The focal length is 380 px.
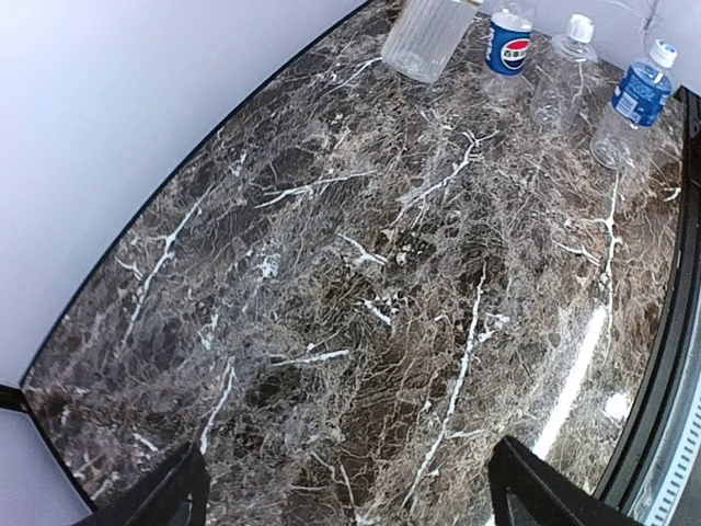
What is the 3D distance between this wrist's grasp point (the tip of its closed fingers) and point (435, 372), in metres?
0.301

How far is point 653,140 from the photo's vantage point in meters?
0.456

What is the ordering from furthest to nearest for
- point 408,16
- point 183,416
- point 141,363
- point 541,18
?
point 541,18 → point 141,363 → point 183,416 → point 408,16

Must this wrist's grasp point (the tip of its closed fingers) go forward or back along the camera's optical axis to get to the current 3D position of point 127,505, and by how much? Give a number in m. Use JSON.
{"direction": "back", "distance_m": 0.035}

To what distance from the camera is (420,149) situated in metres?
0.497

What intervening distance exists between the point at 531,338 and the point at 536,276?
0.244 feet

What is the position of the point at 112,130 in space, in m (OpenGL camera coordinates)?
(-0.324, 0.188, -0.440)

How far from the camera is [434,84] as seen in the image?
0.553 m

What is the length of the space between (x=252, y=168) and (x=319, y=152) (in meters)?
0.100

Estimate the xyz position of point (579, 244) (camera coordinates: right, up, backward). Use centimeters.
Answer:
(29.8, 2.4, -40.5)

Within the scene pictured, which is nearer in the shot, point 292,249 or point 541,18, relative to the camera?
point 292,249

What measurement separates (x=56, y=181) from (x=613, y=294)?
731mm

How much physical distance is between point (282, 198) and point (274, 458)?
0.321 meters

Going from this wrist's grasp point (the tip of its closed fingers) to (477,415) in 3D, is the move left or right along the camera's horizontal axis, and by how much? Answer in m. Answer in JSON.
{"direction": "right", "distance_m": 0.136}

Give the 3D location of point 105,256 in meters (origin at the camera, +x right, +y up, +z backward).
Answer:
(-0.377, 0.012, -0.521)

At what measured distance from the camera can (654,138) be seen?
1.502 ft

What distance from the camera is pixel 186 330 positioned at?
430mm

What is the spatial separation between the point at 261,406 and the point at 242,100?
0.517 meters

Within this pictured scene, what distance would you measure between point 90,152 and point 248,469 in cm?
45.5

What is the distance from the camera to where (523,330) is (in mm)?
374

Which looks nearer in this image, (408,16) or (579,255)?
(408,16)

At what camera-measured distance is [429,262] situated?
1.394ft

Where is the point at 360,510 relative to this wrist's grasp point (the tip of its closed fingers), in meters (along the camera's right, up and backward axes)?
(0.017, -0.191, -0.228)

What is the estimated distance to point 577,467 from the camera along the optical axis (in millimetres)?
300

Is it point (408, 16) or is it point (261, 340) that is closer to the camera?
point (408, 16)

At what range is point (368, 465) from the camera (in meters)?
0.340

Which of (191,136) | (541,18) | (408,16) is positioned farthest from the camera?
(541,18)
